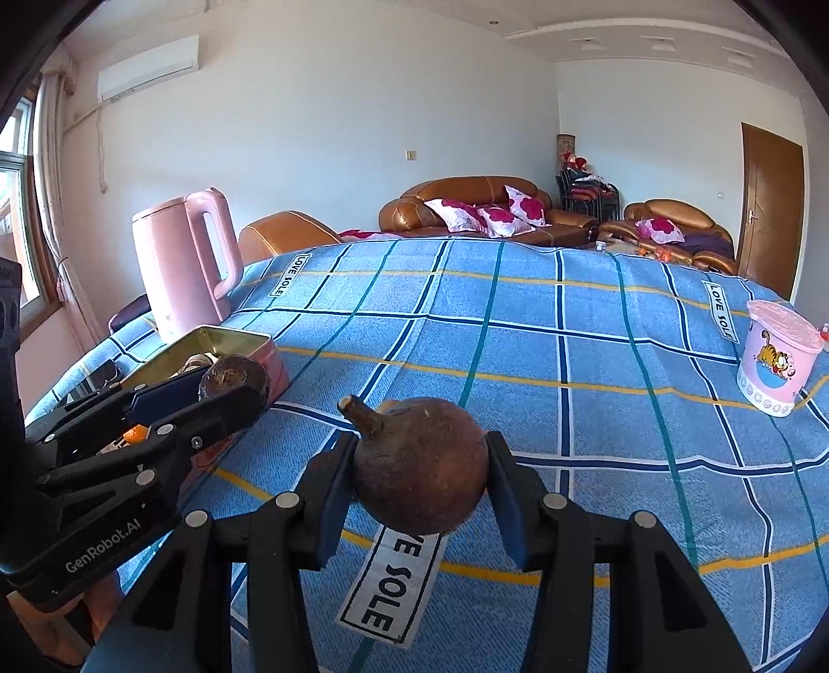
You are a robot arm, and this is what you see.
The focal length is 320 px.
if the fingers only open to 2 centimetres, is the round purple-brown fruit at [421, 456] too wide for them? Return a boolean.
True
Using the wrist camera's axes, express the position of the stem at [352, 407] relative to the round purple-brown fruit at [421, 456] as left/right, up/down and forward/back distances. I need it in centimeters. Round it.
2 left, 1 up, 0 forward
